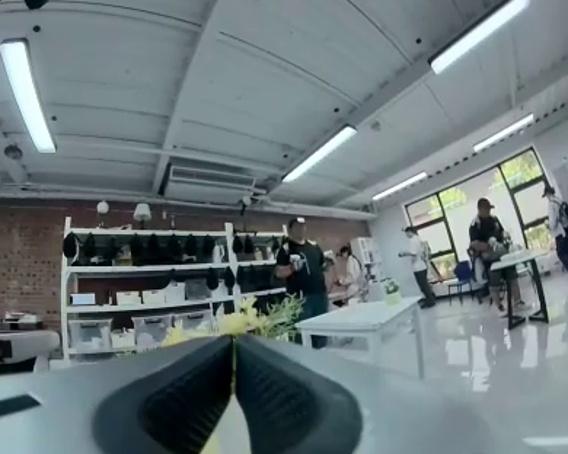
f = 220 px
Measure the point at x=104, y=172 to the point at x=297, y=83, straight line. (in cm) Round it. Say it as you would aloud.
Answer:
two hundred eighty-six centimetres
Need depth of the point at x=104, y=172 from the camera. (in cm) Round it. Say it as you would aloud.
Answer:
two hundred forty-four centimetres
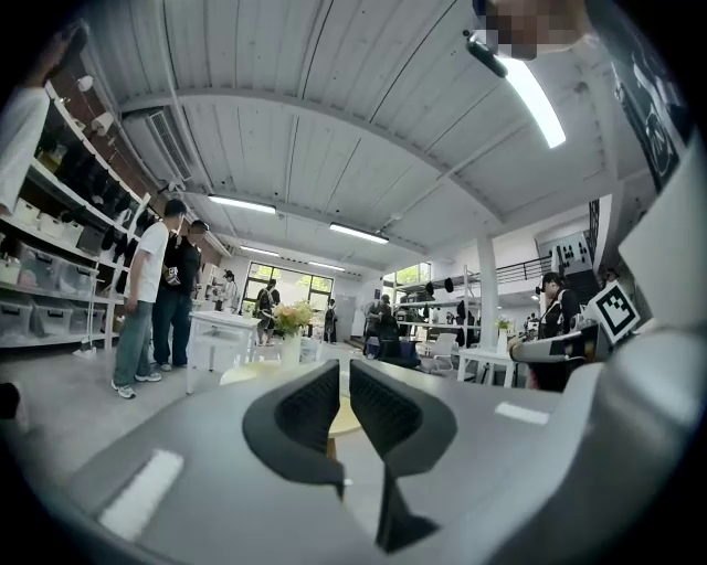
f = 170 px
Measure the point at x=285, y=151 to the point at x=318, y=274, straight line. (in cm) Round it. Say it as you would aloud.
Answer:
three hundred eighty centimetres
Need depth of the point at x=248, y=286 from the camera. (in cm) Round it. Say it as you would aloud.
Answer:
four hundred sixty-nine centimetres
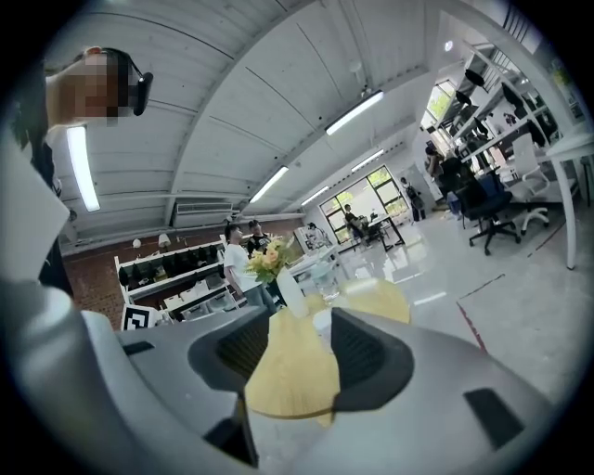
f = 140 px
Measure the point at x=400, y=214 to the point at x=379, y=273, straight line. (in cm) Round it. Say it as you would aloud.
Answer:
three hundred eighty-three centimetres
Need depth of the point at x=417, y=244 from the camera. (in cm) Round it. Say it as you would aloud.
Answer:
two hundred thirty-nine centimetres
